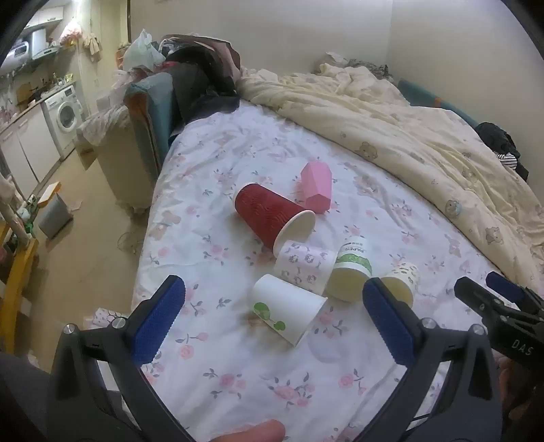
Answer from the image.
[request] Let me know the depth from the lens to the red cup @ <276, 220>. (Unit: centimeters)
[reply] 28.4 centimeters
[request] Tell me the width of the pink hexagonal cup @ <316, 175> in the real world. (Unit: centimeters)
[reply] 5.7 centimeters
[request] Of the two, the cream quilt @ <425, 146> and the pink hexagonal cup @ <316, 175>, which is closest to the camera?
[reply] the pink hexagonal cup
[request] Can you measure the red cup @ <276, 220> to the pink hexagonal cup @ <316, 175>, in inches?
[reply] 6.5 inches
